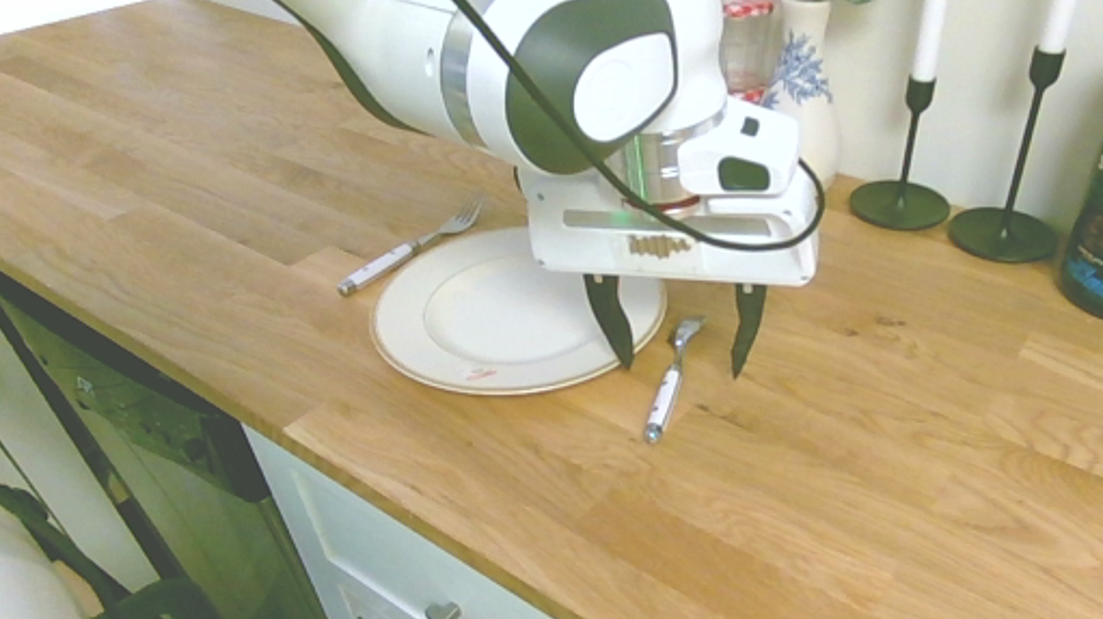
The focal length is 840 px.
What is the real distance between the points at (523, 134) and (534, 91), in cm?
2.2
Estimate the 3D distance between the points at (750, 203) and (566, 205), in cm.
12.9
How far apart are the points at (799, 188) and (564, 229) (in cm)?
16.3
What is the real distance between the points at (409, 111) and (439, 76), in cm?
4.5
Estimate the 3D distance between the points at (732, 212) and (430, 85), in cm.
20.3
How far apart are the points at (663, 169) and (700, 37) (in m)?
0.077
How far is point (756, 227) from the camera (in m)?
0.542
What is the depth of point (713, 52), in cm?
47.5
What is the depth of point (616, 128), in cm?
41.4
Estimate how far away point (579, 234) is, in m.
0.575
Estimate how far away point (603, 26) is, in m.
0.386
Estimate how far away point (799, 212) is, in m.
0.517
